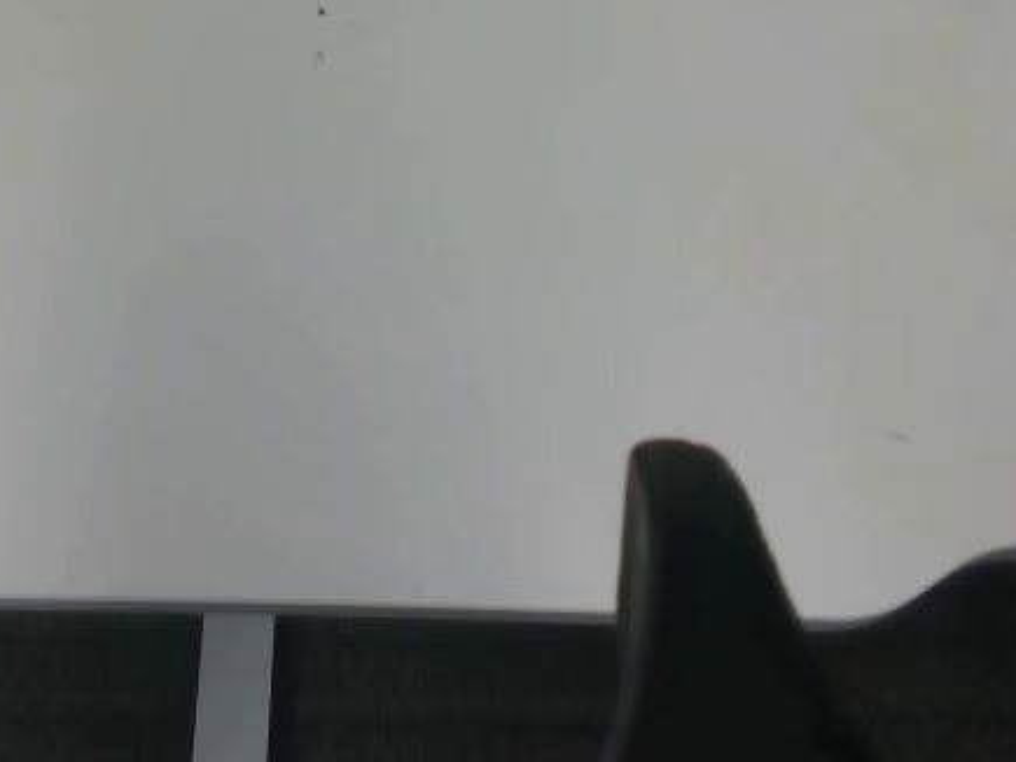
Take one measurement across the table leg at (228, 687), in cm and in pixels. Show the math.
Real size ≈ 5.8 cm
Edges: (200, 686), (270, 690)
Apparent size = sqrt((270 - 200)^2 + (690 - 686)^2) = 70 px
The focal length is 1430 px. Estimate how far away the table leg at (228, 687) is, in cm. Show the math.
Depth = focal length * real size / apparent size = 1430 * 5.8 / 70 = 118.5 cm
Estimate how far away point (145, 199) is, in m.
0.54
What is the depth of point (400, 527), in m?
0.48
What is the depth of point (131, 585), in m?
0.47
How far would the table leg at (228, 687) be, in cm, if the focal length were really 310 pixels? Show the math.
Depth = focal length * real size / apparent size = 310 * 5.8 / 70 = 25.7 cm
